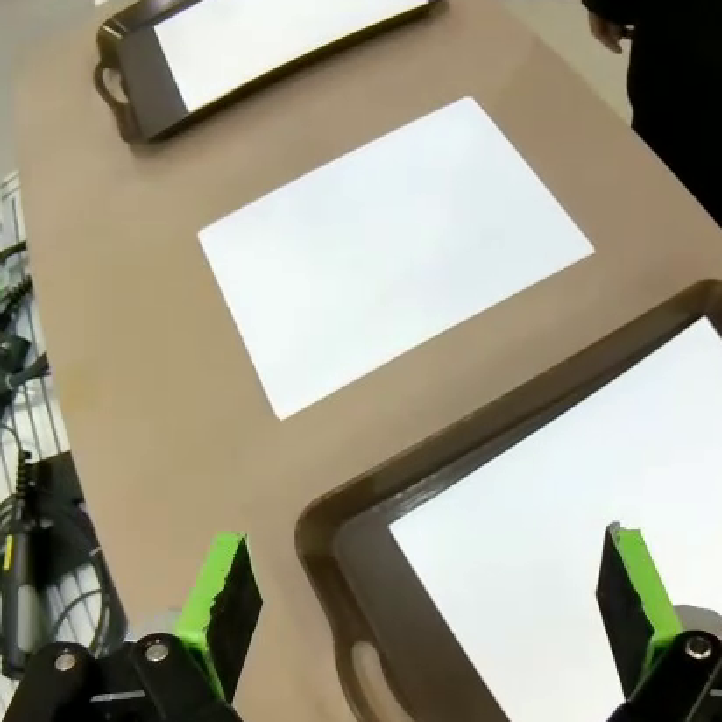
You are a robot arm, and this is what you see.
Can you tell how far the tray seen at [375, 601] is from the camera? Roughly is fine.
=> Its depth is about 17 in.
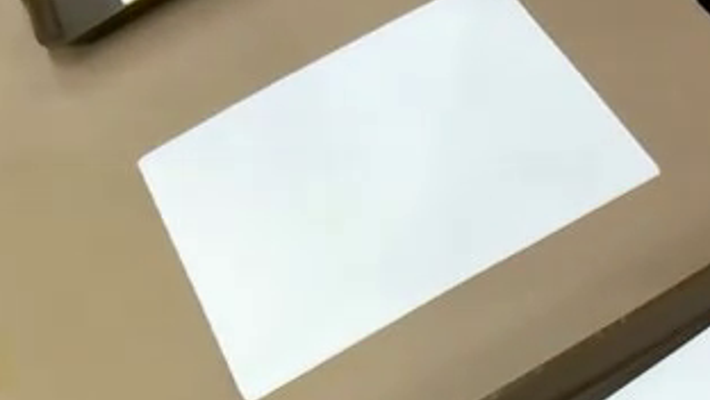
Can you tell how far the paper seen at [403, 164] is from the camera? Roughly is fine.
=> Its depth is about 21 in.
